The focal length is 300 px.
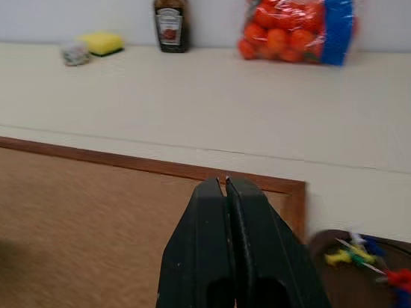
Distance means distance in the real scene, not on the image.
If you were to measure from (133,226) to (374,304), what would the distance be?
16.7 centimetres

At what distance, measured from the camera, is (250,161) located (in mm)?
312

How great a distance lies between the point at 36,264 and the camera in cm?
20.0

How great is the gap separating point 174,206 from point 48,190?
12.3 cm

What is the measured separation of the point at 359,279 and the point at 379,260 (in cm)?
2.1

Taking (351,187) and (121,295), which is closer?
(121,295)

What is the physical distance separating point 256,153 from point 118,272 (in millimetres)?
190

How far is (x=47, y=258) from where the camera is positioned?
0.20m

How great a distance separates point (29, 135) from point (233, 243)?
0.39 meters

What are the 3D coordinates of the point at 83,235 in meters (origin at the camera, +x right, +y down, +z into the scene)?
(-0.094, 0.063, 0.220)

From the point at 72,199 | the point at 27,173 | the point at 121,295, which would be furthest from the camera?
the point at 27,173

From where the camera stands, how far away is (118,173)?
0.929 ft

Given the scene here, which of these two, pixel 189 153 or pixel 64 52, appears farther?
pixel 64 52

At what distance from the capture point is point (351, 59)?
559 mm

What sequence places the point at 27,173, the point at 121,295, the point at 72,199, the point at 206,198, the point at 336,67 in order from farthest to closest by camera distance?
the point at 336,67, the point at 27,173, the point at 72,199, the point at 121,295, the point at 206,198

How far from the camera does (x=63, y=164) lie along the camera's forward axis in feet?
0.98

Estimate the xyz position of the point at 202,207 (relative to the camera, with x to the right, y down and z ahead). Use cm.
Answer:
(-0.1, 1.3, 7.4)

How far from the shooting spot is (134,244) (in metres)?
0.21

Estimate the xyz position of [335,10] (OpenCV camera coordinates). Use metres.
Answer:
(0.211, -0.233, 0.492)

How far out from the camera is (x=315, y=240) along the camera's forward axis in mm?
211

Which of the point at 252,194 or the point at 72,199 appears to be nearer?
the point at 252,194

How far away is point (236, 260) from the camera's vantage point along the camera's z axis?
6.9cm

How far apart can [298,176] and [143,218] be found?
15.2 cm
